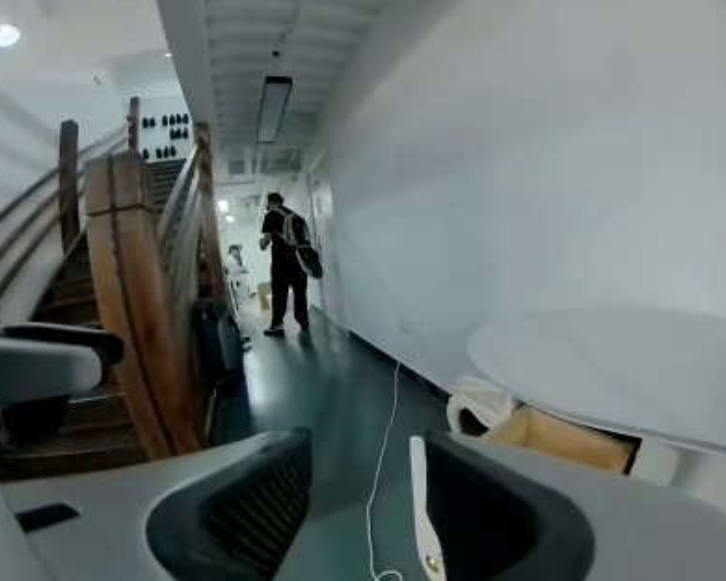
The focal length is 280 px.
| the surface at (380,60) range from camera (metres) | 1.62 |
| distance camera to the surface at (592,224) (metres) | 0.71 |
| the surface at (395,66)–the surface at (380,60) distance (metres) | 0.24 |
